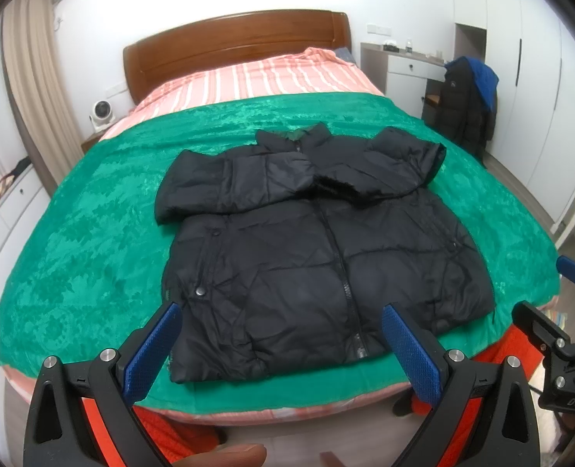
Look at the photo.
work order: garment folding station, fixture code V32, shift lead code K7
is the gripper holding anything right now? no, nothing
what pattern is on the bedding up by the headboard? it has stripes in pinkish-orange and white.
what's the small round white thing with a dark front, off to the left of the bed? it looks like a small white camera.
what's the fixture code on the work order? V32
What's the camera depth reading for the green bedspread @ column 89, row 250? 16.4 inches
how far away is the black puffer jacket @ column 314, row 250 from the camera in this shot 13.2 inches
